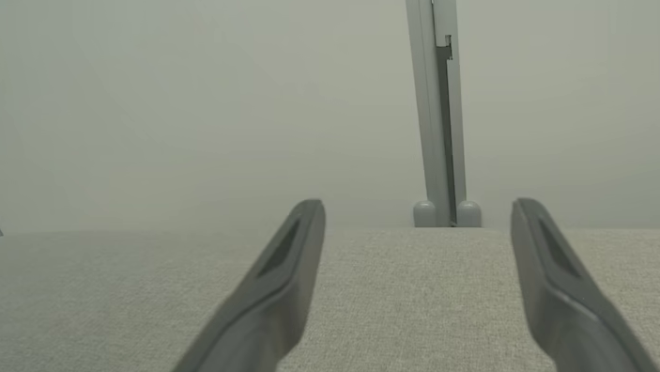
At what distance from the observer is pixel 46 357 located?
33.8cm

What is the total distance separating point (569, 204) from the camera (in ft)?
2.194

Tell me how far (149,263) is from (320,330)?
21.2 centimetres

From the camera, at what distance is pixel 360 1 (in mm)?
655

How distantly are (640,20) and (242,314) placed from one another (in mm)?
655

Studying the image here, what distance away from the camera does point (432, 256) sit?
37.3cm

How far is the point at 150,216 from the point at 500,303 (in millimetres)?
806

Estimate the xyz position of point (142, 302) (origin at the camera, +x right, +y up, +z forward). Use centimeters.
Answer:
(-13.9, -8.8, 38.0)

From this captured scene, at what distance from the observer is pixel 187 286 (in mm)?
394

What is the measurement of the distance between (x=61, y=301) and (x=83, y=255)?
0.096 metres

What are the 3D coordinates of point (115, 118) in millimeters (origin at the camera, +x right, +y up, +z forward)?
(-375, 120, 889)

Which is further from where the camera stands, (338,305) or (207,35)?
(207,35)

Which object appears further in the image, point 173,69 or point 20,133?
point 20,133

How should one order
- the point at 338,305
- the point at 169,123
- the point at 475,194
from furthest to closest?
the point at 169,123
the point at 475,194
the point at 338,305

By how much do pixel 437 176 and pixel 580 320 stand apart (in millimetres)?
678

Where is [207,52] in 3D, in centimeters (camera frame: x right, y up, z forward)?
(-19.0, 21.2, 77.0)

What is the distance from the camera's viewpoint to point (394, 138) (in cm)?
72.6

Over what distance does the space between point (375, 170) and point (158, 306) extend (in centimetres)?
45.3

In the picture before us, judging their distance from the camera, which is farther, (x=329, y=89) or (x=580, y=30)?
(x=329, y=89)

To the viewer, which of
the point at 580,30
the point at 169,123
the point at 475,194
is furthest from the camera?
the point at 169,123

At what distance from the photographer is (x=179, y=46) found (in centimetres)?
78.2

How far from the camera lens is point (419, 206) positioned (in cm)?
76.1

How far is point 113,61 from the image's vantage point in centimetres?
83.7
